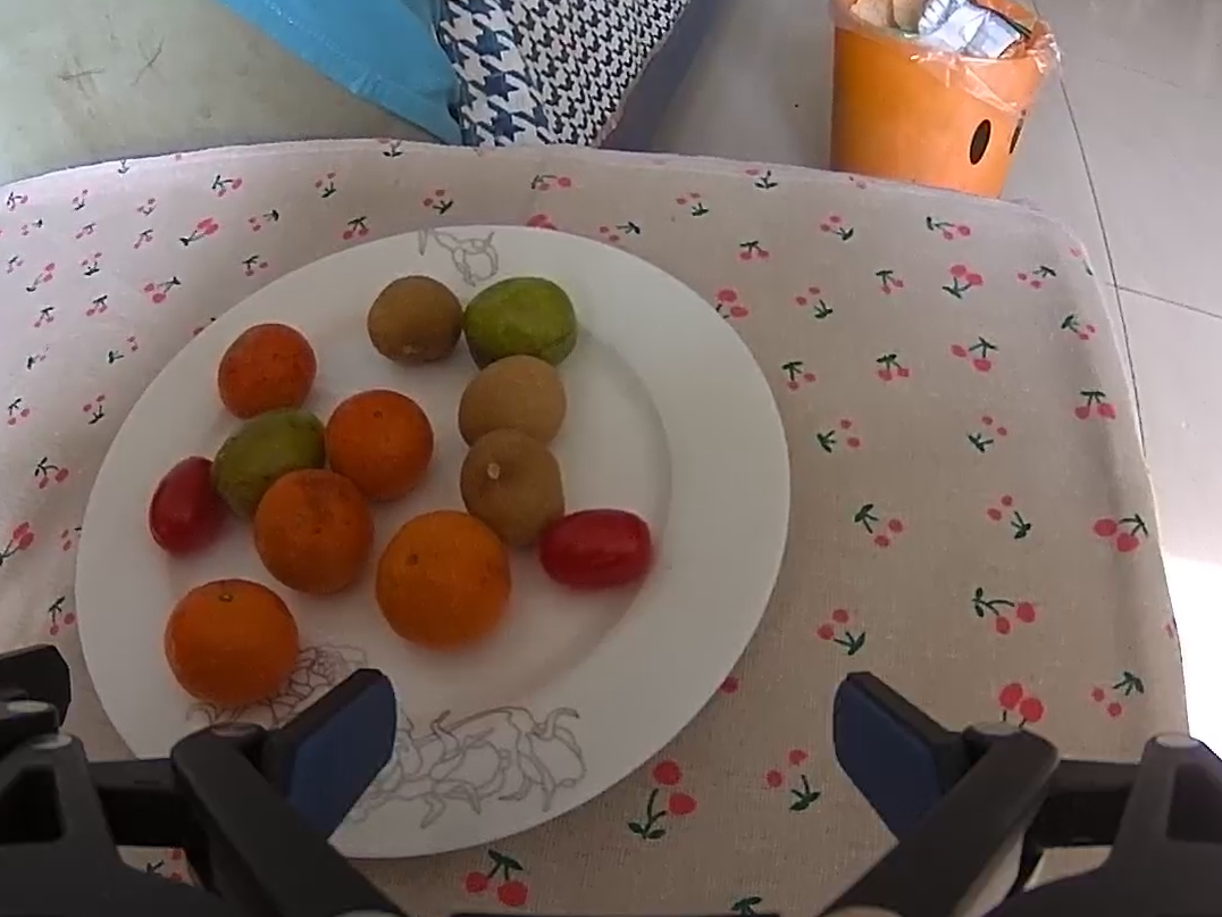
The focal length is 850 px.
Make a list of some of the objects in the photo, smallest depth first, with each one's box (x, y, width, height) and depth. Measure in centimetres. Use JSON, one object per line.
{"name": "brown round fruit", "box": [252, 469, 122, 125], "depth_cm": 19.9}
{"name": "red cherry tomato", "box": [538, 509, 116, 81], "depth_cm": 20.2}
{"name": "brown round fruit", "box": [460, 430, 106, 118], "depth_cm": 20.4}
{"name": "red cherry tomato", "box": [149, 457, 78, 98], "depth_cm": 21.6}
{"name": "green round fruit", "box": [211, 409, 115, 111], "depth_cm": 21.6}
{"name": "brown round fruit", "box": [458, 355, 109, 90], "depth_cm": 22.3}
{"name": "white plate", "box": [76, 227, 713, 630], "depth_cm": 23.5}
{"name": "green round fruit", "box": [463, 276, 115, 92], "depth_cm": 23.5}
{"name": "brown round fruit", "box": [367, 275, 95, 91], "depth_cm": 24.6}

